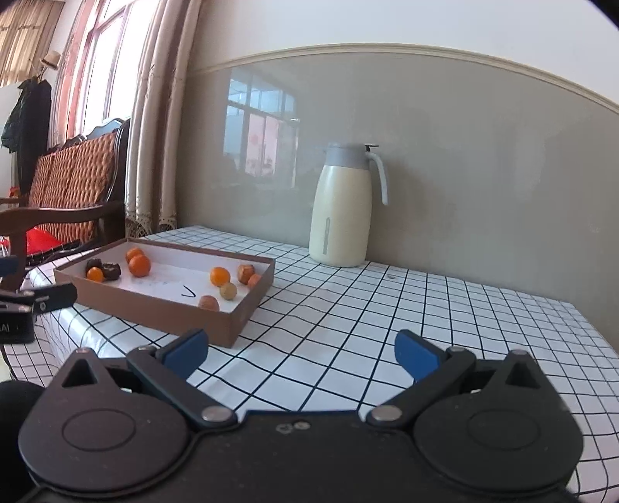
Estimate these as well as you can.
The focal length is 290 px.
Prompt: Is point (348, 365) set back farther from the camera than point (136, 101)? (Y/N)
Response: N.

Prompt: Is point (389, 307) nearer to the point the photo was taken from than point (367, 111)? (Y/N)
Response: Y.

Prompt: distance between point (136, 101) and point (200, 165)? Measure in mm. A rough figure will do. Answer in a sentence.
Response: Point (200, 165) lies at a distance from point (136, 101) of about 348 mm.

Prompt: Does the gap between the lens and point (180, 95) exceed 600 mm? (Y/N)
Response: Y.

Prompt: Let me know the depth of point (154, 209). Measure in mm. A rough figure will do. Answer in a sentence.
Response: The picture puts point (154, 209) at a depth of 886 mm.

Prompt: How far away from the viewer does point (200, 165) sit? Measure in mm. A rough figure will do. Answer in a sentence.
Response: The distance between the lens and point (200, 165) is 887 mm.

